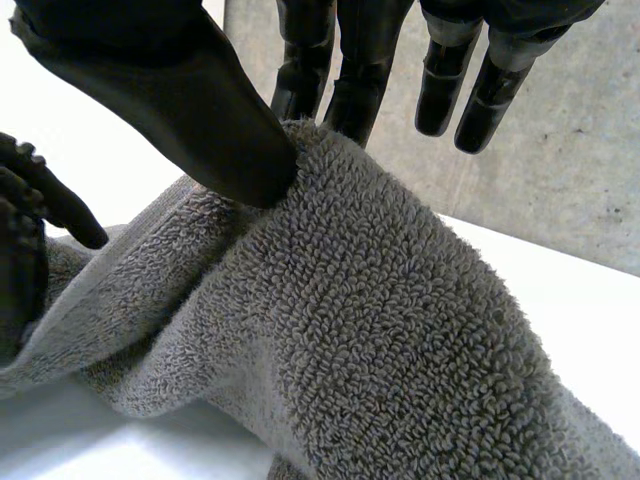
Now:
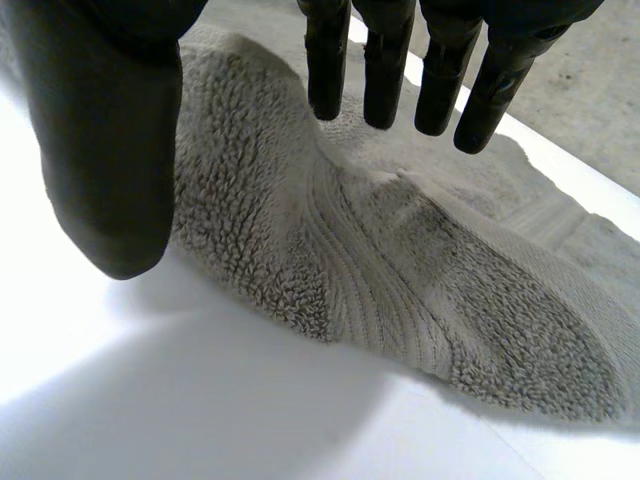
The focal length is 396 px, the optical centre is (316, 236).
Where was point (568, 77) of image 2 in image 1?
[617, 210]
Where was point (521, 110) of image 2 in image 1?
[578, 248]
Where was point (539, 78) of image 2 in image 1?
[586, 216]
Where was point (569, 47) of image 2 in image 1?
[606, 184]
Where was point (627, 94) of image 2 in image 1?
out of view
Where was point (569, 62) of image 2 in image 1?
[612, 197]
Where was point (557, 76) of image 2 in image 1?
[604, 211]
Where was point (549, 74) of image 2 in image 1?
[595, 211]
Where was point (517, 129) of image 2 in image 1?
[587, 272]
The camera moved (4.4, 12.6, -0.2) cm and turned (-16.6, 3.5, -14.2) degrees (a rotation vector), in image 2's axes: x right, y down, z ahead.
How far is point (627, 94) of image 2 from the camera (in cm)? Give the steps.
In image 1: out of view, so can't triangulate
Estimated depth ≈ 49.9 cm
